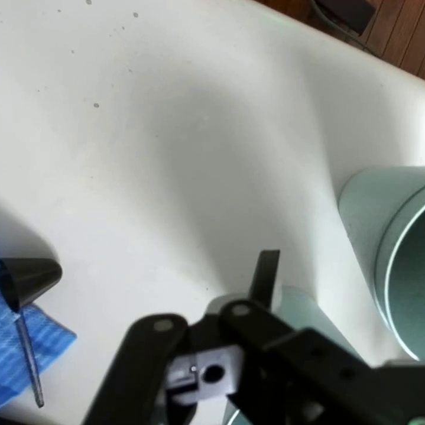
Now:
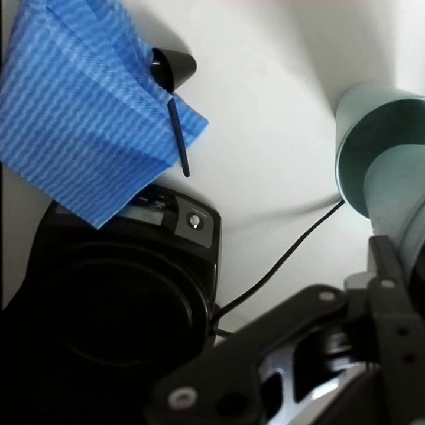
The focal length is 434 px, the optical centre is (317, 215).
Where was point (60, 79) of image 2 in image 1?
out of view
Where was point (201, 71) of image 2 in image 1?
[69, 278]
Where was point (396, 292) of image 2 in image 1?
on the gripper
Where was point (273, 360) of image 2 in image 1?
on the gripper
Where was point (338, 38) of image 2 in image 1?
[247, 239]
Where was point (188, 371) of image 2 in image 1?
on the gripper
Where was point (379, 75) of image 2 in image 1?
[299, 281]
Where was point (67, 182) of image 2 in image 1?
out of view
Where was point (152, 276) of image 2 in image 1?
out of view
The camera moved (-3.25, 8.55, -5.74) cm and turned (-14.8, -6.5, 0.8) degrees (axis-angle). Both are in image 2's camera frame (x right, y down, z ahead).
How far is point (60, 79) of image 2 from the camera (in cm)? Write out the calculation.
Same point in image 1: out of view, so can't triangulate
Depth by eye ≈ 33.8 cm
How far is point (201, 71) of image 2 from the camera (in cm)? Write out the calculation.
Same point in image 1: (69, 278)
Lens distortion: small
Corrected for the turn = (69, 278) rotated by (14.8, 6.5, -0.8) degrees = (132, 168)
Parallax in y = 168 − 71 = 97 px
Pixels from centre = 168 − 215 = -47 px
Depth = (focal length × move down − pixels from centre × move ahead) / parallax = (434 × 8.55 − (-47) × (-5.74)) / 97 = (3710.7 − 269.78) / 97 = 3440.92 / 97 = 35.5 cm
